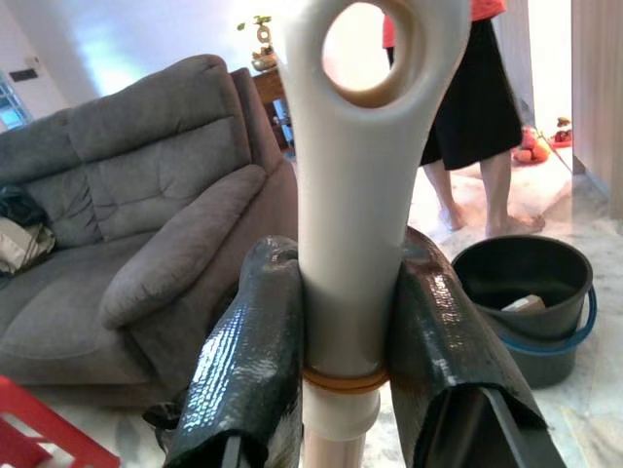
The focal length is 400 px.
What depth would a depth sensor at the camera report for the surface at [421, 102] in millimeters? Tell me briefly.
It's roughly 61 millimetres from the lens.
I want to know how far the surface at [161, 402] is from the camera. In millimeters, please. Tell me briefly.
That's 1051 millimetres.
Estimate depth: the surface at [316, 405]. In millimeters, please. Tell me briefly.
95 millimetres.
